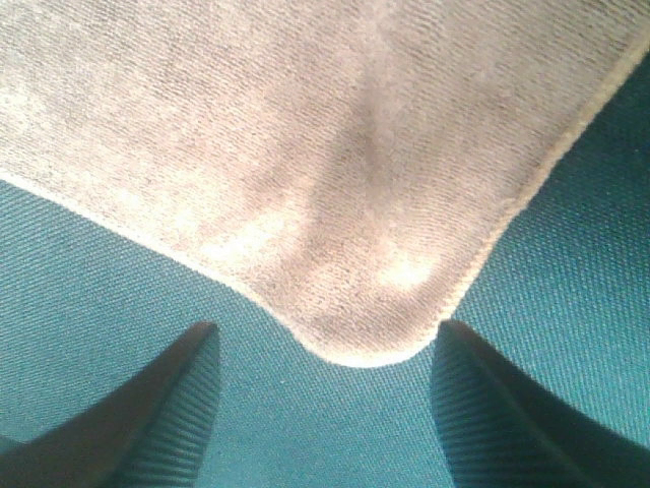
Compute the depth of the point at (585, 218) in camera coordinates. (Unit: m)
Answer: Roughly 0.164 meters from the viewpoint.
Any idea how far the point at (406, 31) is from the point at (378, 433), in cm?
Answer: Estimated: 17.7 centimeters.
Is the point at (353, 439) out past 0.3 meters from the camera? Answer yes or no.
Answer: no
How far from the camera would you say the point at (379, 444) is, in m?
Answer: 0.239 meters from the camera.
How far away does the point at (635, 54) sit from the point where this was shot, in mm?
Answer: I'd estimate 136 millimeters.
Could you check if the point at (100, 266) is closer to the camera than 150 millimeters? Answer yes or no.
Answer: no
